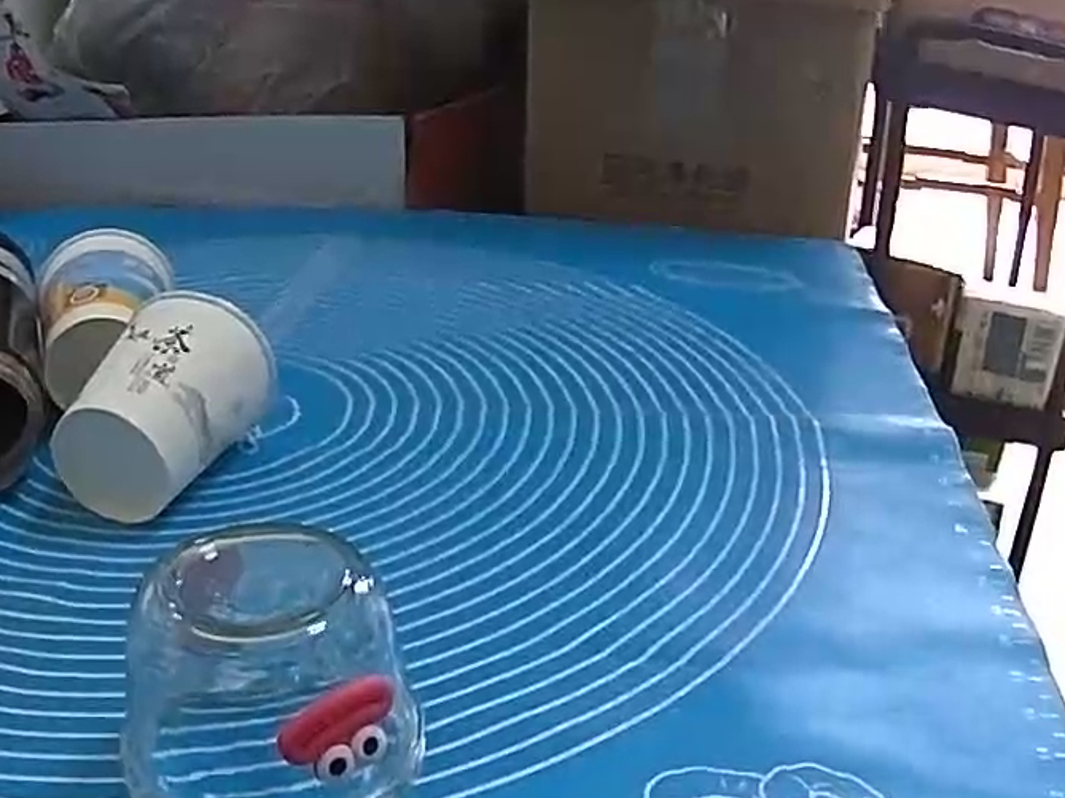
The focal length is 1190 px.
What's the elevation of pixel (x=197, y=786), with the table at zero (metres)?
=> 0.020 m
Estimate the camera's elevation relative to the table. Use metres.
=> 0.218 m
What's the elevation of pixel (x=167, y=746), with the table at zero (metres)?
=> 0.029 m
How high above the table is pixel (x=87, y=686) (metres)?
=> 0.000 m
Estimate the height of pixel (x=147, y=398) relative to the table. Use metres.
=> 0.048 m
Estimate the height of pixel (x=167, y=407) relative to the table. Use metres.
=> 0.044 m
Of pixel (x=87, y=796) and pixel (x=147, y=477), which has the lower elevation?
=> pixel (x=87, y=796)
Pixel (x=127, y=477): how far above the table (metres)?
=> 0.021 m
